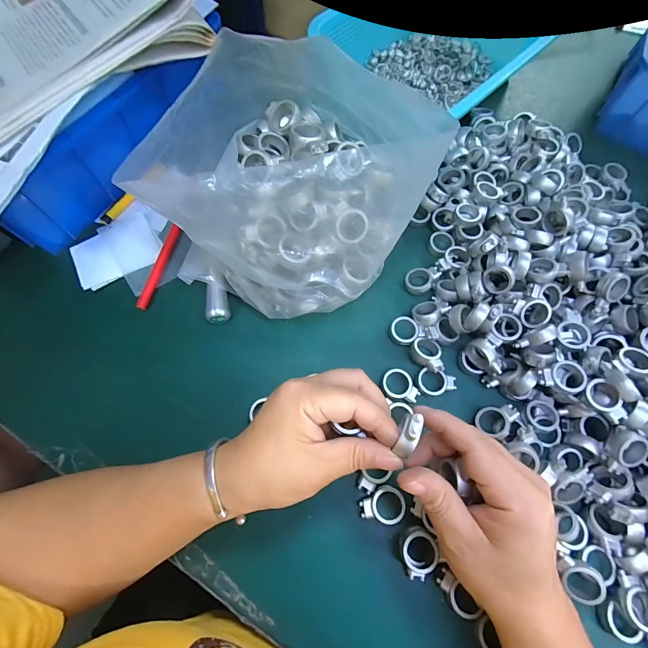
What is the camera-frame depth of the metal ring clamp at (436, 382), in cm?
29.7
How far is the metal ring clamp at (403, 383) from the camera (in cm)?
29.4
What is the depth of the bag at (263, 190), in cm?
27.0
